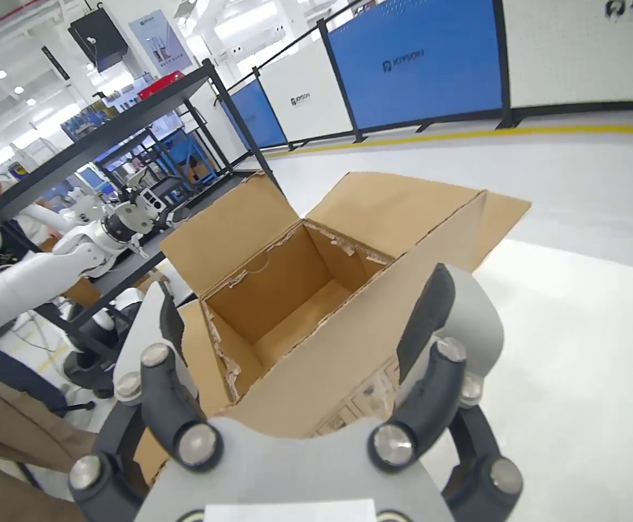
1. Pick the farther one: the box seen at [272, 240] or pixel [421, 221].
The box seen at [272, 240].
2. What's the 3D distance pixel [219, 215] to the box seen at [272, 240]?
10.2 centimeters.
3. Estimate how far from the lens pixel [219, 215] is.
44.5 centimeters.
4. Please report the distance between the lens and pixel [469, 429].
7.9 centimeters.
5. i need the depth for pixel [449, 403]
7.1 centimeters.
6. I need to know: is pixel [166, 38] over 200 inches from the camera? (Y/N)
N.
